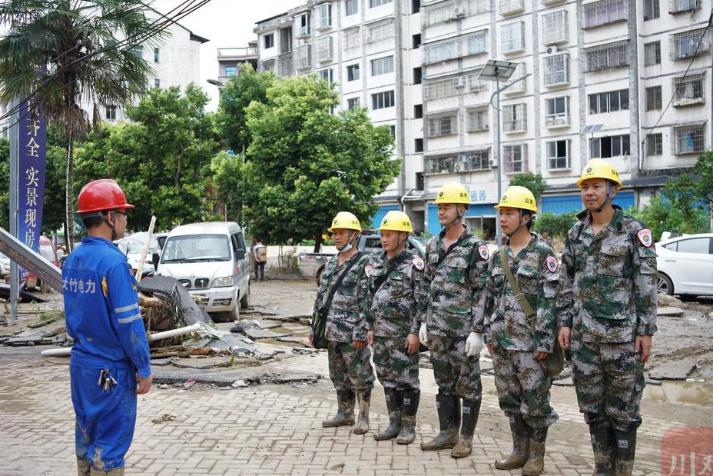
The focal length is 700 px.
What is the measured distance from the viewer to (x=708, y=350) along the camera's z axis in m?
10.5

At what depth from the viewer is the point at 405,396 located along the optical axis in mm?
5940

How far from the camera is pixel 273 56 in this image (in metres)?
55.3

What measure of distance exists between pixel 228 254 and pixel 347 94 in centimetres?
3579

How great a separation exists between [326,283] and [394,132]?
4088cm

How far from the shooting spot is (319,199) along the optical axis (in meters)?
25.9

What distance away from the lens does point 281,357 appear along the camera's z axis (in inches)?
408

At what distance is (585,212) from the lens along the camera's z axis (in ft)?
16.0

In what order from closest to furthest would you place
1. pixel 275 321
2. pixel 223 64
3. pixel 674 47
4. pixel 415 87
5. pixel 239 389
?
pixel 239 389 < pixel 275 321 < pixel 674 47 < pixel 415 87 < pixel 223 64

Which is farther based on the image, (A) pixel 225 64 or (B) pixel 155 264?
(A) pixel 225 64

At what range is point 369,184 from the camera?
91.0 feet

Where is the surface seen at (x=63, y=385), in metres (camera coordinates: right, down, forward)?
(-3.60, 1.81, 8.53)

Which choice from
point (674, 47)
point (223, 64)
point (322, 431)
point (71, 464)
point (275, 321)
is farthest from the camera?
point (223, 64)

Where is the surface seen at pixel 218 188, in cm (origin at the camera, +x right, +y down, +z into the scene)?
(-573, -204, 2902)

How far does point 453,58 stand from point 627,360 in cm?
4071

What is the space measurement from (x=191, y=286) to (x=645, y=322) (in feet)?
36.4

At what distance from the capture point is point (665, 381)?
894cm

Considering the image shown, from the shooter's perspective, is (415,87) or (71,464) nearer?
(71,464)

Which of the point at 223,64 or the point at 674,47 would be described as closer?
the point at 674,47

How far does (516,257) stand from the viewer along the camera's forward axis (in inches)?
202

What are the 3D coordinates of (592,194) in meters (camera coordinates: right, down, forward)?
(1.58, -0.29, 4.71)

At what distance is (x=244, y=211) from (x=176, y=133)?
643 cm

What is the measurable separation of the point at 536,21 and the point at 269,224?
845 inches
